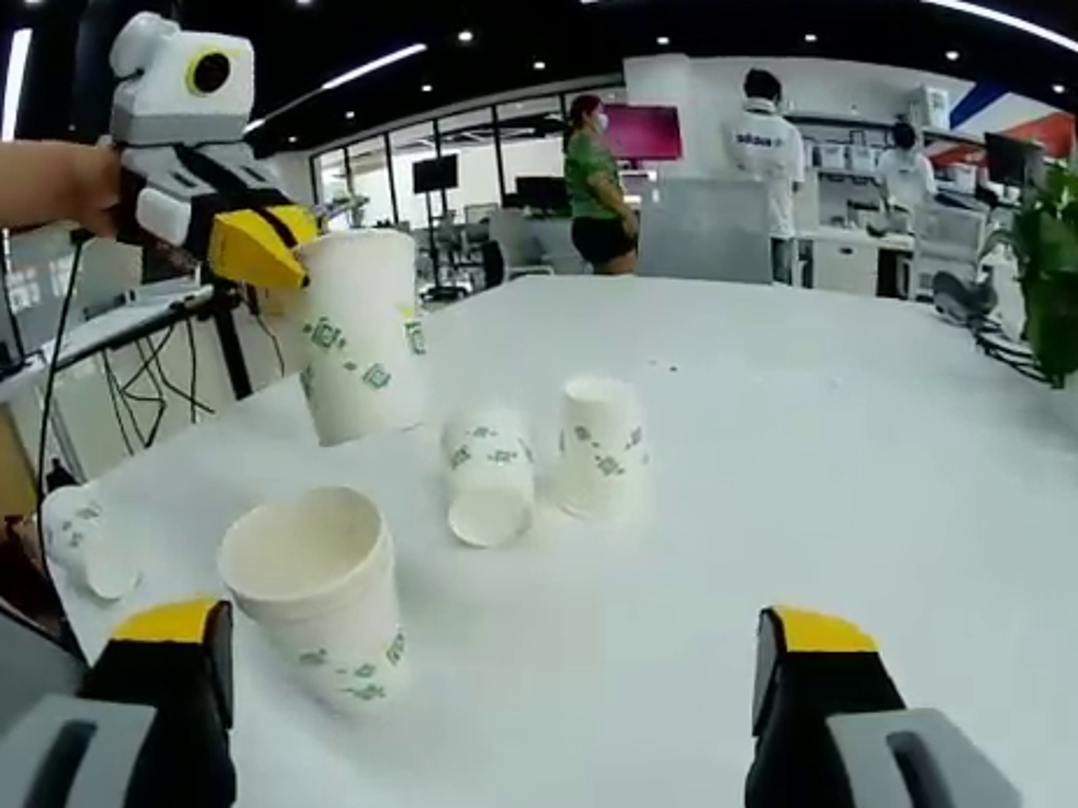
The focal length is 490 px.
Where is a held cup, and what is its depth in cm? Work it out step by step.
Pixel: (359, 336)
Edge pixels: (352, 229), (366, 433)
Size in the image = √((366 − 352)² + (433 − 229)²) = 204 px
Physical size ≈ 8.5 cm
Depth = focal length × physical size / size in the image = 490 × 8.5 / 204 = 20.4 cm
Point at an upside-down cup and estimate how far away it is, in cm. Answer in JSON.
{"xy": [601, 448], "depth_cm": 31.2}
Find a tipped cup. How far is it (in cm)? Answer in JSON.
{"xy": [492, 473], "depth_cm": 29.7}
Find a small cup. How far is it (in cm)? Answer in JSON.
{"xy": [89, 541], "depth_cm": 32.2}
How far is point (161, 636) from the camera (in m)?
0.072
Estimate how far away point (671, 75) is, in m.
4.254
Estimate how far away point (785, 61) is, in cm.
361.5
